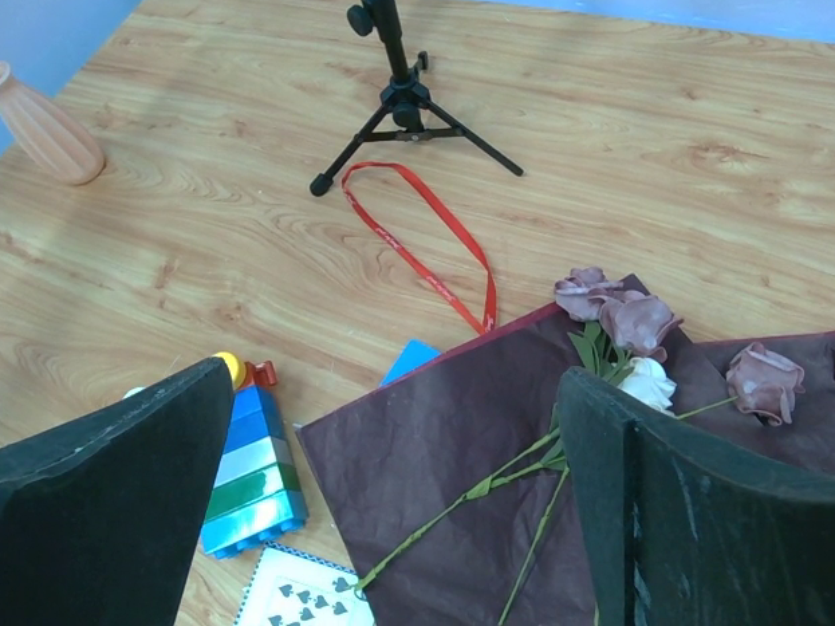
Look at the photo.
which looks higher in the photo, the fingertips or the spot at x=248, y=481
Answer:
The fingertips
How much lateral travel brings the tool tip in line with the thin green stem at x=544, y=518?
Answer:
Right: 8.5 cm
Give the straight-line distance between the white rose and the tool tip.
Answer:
26.0 cm
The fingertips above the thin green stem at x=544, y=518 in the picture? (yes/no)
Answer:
Yes
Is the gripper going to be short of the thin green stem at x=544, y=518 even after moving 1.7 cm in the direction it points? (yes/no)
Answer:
Yes
